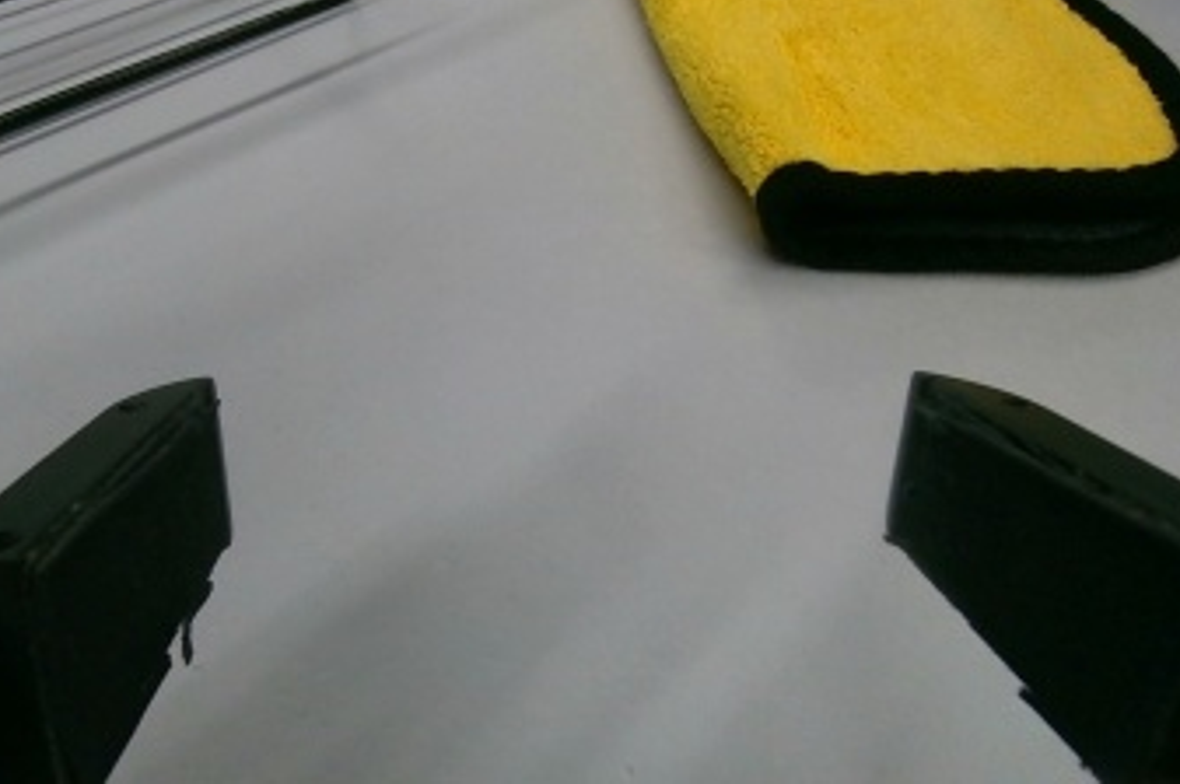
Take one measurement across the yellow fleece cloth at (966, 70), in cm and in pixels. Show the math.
Actual size ≈ 13.7 cm
Opposite edges: (674, 70), (1136, 70)
Size in the image = 1136 − 674 = 462 px
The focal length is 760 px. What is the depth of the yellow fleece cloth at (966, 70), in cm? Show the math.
Distance = focal length × actual size / size in the image = 760 × 13.7 / 462 = 22.5 cm
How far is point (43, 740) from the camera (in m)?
0.061
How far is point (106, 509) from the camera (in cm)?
6.8
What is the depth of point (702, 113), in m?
0.210
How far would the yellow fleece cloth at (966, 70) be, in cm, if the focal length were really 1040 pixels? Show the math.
Distance = focal length × actual size / size in the image = 1040 × 13.7 / 462 = 30.8 cm
